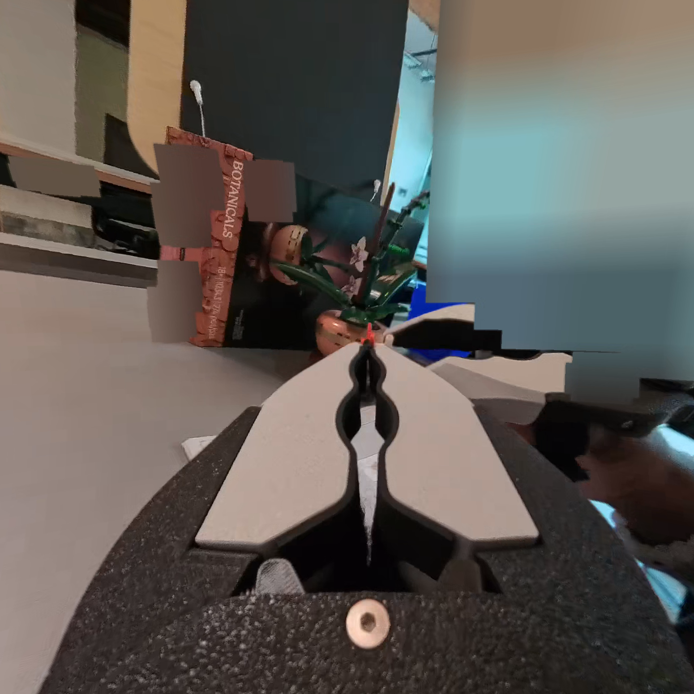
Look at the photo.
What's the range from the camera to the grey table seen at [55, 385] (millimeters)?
260 millimeters
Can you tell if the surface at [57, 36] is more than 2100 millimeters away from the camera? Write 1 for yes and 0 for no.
1
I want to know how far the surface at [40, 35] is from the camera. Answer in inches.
172.9 inches
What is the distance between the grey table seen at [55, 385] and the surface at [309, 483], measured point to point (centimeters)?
26.7 centimeters
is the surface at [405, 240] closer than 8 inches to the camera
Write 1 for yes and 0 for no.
0
